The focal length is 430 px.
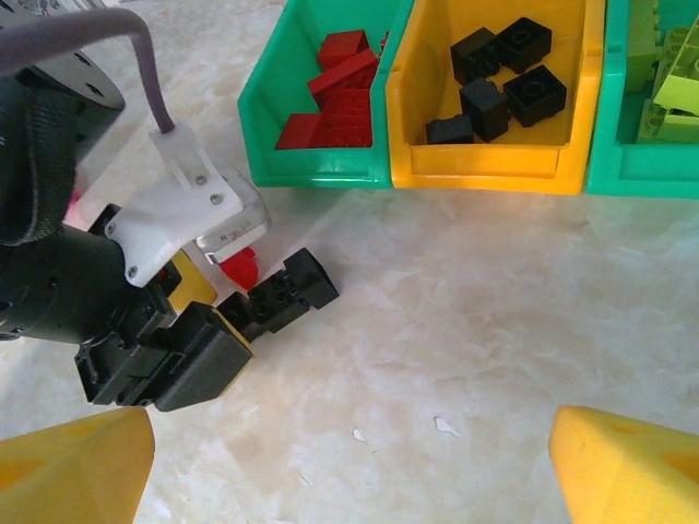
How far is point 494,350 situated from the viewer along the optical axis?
25.9 cm

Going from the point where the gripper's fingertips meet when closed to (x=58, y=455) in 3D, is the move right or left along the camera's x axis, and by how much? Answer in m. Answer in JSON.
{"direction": "left", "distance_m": 0.048}

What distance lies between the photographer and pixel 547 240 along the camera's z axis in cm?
27.9

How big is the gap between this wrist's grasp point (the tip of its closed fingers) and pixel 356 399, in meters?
0.188

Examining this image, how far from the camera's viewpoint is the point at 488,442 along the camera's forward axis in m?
0.238

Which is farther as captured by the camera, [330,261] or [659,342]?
[330,261]

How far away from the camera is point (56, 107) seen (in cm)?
14.0

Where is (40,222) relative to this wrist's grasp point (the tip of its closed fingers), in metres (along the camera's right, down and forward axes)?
(-0.113, -0.051, 0.061)

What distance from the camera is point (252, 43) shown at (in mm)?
505

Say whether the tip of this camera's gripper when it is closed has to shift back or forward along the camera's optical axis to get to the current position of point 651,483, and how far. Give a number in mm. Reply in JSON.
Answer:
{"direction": "back", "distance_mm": 28}

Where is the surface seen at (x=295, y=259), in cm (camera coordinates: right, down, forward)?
(-3.8, -0.5, 30.0)

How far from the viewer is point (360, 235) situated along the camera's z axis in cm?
33.0

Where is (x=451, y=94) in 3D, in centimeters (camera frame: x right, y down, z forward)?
(8.4, -14.2, 35.4)

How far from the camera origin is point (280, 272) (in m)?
0.315

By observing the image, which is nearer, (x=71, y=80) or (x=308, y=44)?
(x=71, y=80)

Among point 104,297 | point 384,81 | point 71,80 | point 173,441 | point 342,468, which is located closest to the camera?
point 71,80

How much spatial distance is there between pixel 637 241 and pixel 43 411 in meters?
0.465

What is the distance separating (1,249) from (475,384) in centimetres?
24.2

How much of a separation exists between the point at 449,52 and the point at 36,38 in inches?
13.02

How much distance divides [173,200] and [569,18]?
0.323m

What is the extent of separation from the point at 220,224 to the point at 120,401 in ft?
0.349

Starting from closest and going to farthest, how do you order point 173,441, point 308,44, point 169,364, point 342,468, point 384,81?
point 169,364, point 342,468, point 384,81, point 173,441, point 308,44

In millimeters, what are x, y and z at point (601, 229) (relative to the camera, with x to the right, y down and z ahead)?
(159, -23, 270)

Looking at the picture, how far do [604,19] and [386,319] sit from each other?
22.1 centimetres

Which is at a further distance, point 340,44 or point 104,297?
point 340,44

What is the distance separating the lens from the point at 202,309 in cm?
23.4

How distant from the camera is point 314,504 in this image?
0.254 metres
